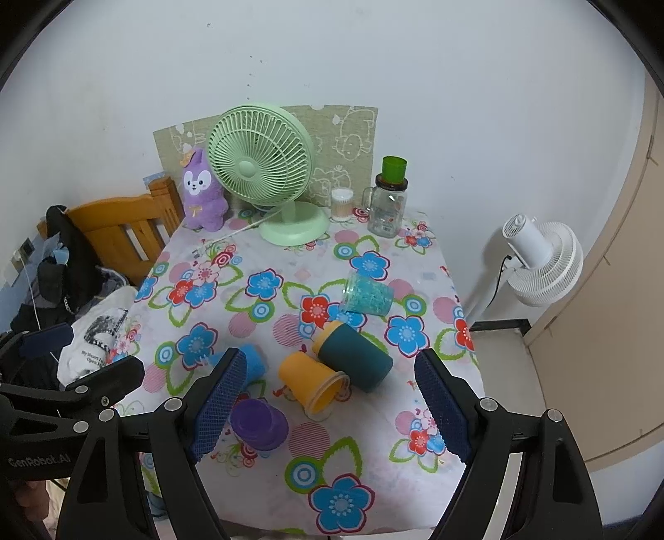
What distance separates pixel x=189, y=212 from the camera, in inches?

23.1

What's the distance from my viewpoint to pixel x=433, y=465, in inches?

10.8

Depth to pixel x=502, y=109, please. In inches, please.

17.1

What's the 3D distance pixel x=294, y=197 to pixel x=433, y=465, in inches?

20.4

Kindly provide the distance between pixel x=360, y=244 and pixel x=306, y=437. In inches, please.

16.6

